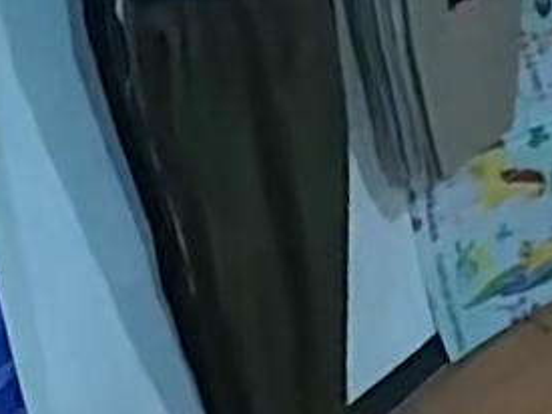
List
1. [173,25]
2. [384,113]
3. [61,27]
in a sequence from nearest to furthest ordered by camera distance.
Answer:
[173,25] → [61,27] → [384,113]

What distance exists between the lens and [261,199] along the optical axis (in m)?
1.794

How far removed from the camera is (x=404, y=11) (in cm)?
199.9

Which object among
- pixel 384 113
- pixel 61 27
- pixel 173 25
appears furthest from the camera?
pixel 384 113

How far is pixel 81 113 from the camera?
1913 millimetres

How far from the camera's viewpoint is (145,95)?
169.9 cm

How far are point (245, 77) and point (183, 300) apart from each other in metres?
0.384

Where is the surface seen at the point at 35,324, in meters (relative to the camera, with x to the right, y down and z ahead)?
(-0.359, 0.175, 1.921)

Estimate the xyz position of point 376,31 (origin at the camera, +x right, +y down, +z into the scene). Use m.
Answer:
(0.162, -0.283, 2.055)

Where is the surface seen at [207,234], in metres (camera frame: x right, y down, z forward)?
(-0.095, 0.038, 1.784)

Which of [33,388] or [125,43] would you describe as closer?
[125,43]

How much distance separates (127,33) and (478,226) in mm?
1009

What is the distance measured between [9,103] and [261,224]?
411mm

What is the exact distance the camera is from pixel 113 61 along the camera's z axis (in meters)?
1.705

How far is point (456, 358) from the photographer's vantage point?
8.210ft

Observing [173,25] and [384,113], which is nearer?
[173,25]

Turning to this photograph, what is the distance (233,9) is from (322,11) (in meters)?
0.141

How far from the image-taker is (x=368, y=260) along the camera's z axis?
2312mm

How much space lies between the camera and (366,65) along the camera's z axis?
84.85 inches

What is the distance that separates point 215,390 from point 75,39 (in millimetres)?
581

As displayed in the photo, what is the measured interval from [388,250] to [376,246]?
0.028 metres

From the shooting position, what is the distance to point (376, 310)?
2.355 meters

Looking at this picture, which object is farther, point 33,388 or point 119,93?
point 33,388
